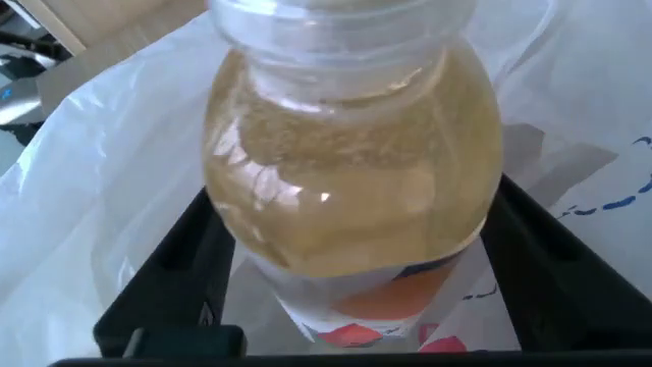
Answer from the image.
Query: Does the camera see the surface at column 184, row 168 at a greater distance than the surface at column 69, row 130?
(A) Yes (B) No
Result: A
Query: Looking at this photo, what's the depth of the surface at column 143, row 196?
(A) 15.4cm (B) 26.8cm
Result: A
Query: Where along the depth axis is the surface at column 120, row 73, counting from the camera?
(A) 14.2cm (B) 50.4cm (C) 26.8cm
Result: A
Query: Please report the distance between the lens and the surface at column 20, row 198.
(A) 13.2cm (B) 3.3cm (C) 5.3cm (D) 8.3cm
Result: A
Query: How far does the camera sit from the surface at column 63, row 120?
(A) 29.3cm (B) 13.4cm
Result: B
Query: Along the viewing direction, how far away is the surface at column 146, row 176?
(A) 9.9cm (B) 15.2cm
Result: B
